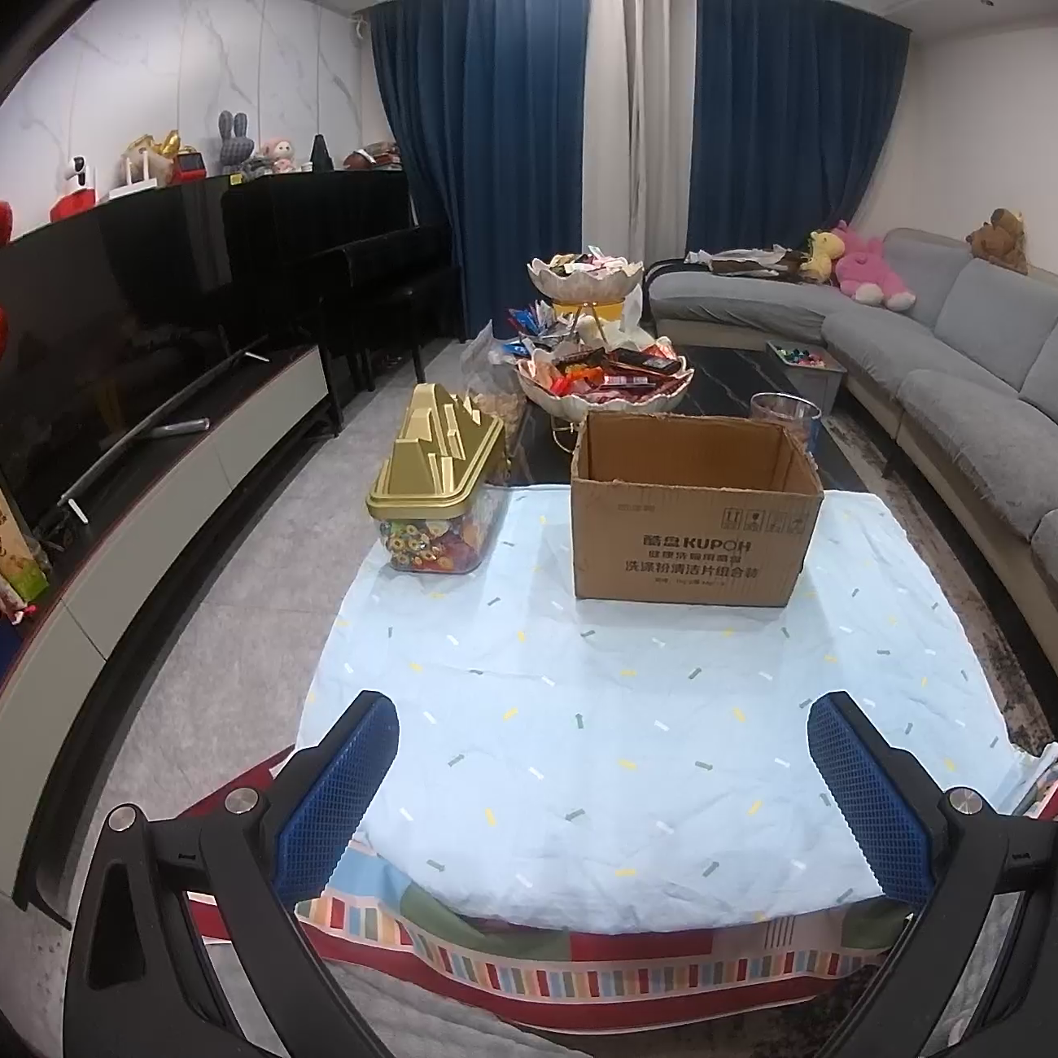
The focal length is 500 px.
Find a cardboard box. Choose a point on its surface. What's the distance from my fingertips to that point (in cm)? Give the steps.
Where the fingertips would meet: at (602, 683), depth ≈ 13.1 cm
Cardboard box: at (688, 509), depth ≈ 44.5 cm
Forward = object depth − fingertip depth = 44.5 − 13.1 = 31.4 cm
Right of the fingertips ≈ 7.7 cm
Down from the fingertips ≈ -7.4 cm
Total distance = √(forward² + right² + down²) = √(31.4² + 7.7² + (-7.4)²) = 33.2 cm
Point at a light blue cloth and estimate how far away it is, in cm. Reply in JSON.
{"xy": [597, 766], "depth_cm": 38.9}
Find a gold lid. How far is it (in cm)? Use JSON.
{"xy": [448, 446], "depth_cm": 52.9}
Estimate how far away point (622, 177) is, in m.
2.11
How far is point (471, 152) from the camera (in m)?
1.99
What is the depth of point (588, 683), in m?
0.45
